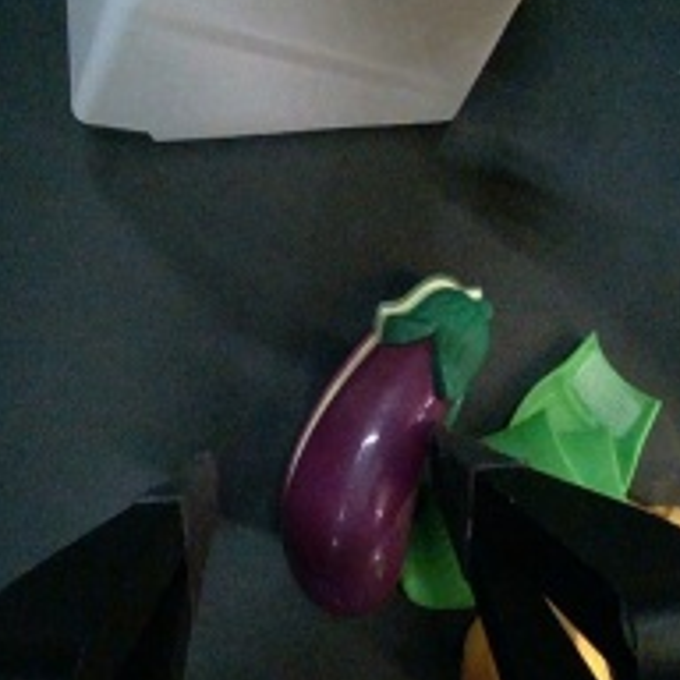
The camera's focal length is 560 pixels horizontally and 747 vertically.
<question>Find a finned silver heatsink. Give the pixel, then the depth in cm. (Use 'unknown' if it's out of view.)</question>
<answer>unknown</answer>
<question>Depth estimate for the surface at (483, 426), please.</question>
<answer>16.5 cm</answer>
<question>how far between the surface at (536, 79) and the surface at (621, 30)</question>
<answer>2.6 cm</answer>
<question>Point to the black desk. (Use 'unknown' if it's out of view.)</question>
<answer>(72, 387)</answer>
